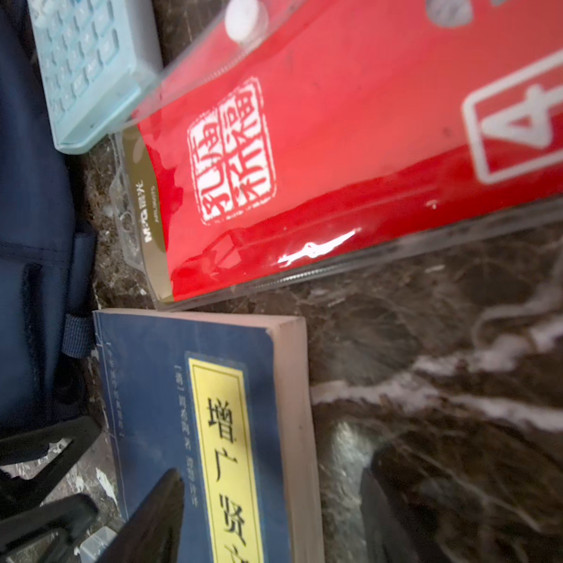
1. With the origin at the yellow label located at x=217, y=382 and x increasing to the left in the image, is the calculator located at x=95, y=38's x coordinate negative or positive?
positive
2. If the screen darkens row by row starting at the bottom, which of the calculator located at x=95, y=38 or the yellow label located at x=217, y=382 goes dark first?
the yellow label
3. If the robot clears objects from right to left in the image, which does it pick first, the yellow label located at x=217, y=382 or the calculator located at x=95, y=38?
the yellow label
